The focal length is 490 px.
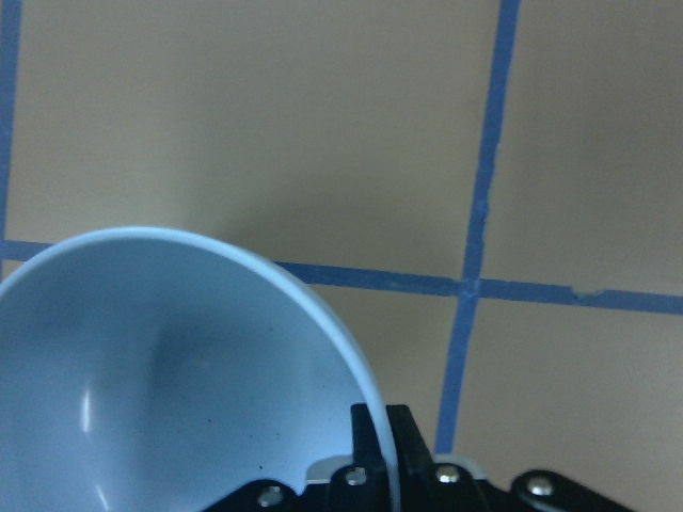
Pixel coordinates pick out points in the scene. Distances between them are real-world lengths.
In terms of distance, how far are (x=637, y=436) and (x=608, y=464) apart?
21 millimetres

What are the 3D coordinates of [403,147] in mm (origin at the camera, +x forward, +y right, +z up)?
(246, 30, 55)

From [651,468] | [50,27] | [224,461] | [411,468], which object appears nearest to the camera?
[411,468]

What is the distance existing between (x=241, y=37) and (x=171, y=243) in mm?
123

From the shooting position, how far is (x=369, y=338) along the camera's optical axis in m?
0.252

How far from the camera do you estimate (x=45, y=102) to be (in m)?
0.237

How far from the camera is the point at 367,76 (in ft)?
0.794

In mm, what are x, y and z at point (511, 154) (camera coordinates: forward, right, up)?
(248, 84, 52)

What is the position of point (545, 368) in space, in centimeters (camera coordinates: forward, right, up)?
(25.8, 10.5, -5.8)

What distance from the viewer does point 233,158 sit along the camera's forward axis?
24.3 cm

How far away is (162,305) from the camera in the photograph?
0.598 feet

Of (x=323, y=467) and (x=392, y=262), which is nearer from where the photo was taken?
(x=323, y=467)

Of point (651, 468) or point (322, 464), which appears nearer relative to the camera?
point (322, 464)

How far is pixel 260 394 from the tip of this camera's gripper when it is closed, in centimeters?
5.4

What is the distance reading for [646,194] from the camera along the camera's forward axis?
0.253m

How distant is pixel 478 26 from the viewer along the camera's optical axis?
24.2 cm

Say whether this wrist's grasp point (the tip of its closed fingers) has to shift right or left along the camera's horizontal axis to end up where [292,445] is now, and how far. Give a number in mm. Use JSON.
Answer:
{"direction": "left", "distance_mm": 32}

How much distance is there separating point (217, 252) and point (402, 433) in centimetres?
8.7

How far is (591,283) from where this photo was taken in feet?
0.838

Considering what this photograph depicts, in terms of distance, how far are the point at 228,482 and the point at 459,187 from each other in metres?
0.169

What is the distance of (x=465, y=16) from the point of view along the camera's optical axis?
24.1 cm

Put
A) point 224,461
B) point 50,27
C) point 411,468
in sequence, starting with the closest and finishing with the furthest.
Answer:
point 411,468
point 224,461
point 50,27

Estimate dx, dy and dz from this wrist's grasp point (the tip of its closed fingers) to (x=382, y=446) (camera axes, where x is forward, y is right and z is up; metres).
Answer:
(-0.028, -0.002, 0.007)

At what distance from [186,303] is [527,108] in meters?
0.187

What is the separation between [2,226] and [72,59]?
0.088 metres

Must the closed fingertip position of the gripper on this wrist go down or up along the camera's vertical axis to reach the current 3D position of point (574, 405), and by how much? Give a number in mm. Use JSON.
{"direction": "down", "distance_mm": 21}

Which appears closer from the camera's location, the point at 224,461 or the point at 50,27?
the point at 224,461
